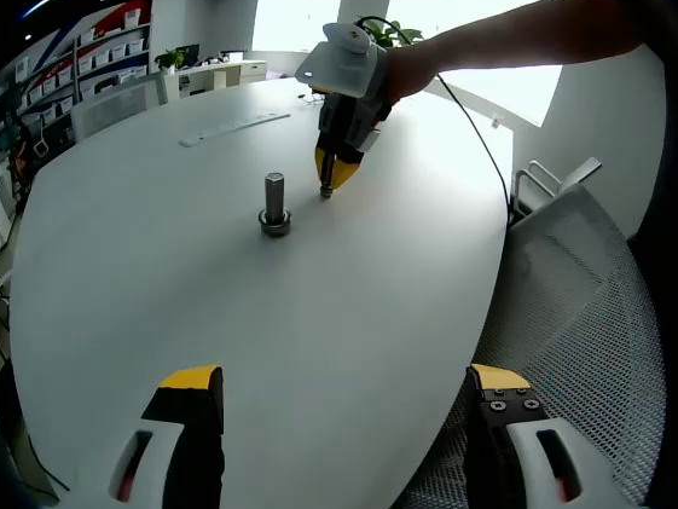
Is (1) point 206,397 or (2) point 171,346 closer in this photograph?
(1) point 206,397

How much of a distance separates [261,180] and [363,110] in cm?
18.2

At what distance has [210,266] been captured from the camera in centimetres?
23.0

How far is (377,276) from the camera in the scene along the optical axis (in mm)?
254

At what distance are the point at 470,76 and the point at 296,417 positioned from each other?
2.444m

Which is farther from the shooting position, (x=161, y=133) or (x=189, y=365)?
(x=161, y=133)

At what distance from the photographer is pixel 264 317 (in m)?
0.203

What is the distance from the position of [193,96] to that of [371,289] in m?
1.087

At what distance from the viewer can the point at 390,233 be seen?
0.998ft

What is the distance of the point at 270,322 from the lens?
201 mm

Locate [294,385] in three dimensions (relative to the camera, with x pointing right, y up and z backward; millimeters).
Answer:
(-33, -95, -168)

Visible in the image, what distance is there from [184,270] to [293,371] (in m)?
0.147

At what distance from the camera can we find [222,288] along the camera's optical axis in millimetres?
216

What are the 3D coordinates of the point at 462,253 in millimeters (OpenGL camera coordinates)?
(159, 2, -303)

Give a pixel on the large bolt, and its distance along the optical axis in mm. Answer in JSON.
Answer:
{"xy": [274, 203], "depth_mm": 249}

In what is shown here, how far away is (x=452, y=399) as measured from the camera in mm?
172

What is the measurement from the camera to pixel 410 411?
0.536ft

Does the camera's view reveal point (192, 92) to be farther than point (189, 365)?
Yes
